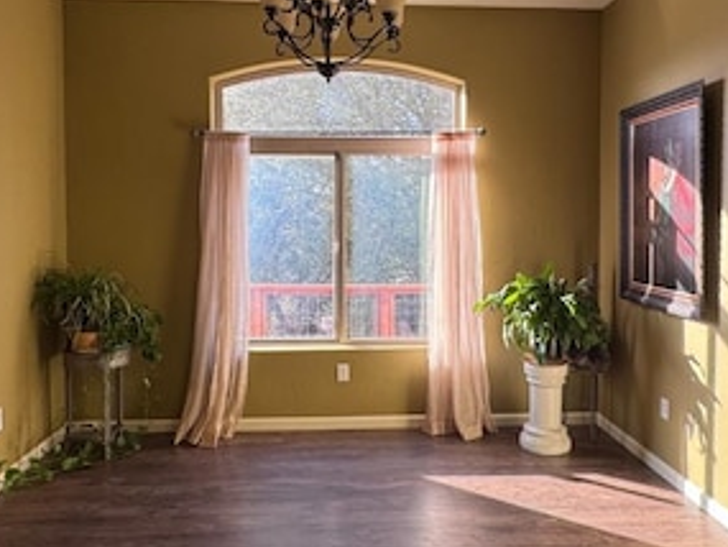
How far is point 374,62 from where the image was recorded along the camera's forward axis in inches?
198

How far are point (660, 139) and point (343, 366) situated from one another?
251cm

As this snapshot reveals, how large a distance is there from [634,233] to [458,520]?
2.00 metres

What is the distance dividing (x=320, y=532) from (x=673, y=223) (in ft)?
7.89

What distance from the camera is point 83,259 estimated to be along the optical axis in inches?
198

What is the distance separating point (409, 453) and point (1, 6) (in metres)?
3.45

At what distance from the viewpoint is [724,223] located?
3.57 meters

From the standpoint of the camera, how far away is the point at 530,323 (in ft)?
15.4

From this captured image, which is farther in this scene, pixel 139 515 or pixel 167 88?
pixel 167 88

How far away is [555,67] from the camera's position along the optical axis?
508 cm

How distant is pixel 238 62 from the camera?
16.3 feet

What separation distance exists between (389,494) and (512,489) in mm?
670

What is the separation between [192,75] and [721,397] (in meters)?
3.71

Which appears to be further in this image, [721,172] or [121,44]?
[121,44]

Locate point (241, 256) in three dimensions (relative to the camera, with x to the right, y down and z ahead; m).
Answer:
(-0.81, -0.12, 4.99)

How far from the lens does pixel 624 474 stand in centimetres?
436

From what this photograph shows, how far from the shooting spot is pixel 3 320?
13.5ft

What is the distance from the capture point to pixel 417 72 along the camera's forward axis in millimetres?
5066

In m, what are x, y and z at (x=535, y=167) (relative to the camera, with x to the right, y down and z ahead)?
(1.18, -0.74, 5.12)

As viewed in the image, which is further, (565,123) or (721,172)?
(565,123)

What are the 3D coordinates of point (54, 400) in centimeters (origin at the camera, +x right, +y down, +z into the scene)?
(-197, 80, 486)
